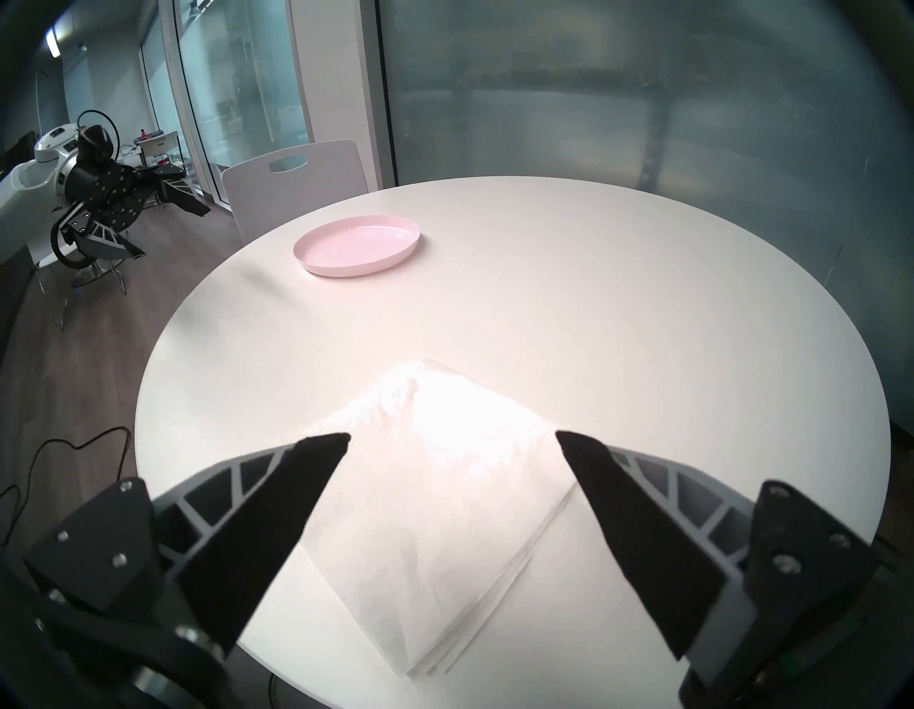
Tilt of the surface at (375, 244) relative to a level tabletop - 0 deg
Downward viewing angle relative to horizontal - 42 deg
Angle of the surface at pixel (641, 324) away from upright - 90 deg
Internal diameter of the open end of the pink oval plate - 173 mm
